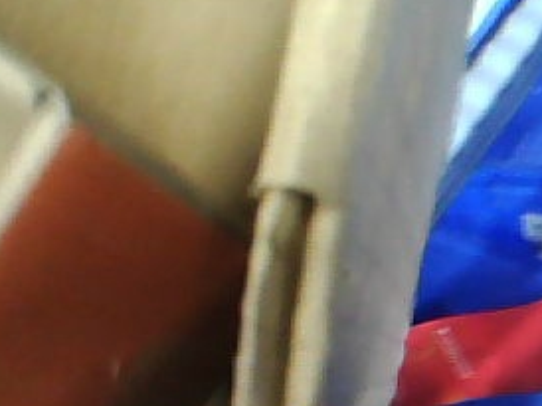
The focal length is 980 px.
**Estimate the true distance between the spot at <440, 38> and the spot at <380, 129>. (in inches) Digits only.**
1.8

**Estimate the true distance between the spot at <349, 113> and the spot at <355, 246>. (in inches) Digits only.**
0.6

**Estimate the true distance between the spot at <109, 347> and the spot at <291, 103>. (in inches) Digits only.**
2.0

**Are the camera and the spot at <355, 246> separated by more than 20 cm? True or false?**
False

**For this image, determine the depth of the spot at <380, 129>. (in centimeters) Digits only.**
10.5

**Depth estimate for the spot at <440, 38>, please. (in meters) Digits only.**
0.146

